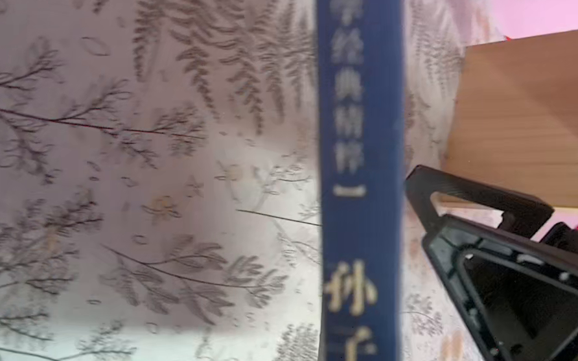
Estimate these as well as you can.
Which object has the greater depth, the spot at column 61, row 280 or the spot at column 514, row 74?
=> The spot at column 514, row 74
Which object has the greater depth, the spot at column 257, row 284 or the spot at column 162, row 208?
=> The spot at column 257, row 284
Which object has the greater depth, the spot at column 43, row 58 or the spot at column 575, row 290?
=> The spot at column 43, row 58
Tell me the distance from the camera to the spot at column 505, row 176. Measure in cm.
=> 41.5 cm
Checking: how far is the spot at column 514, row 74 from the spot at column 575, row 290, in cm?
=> 38.1 cm
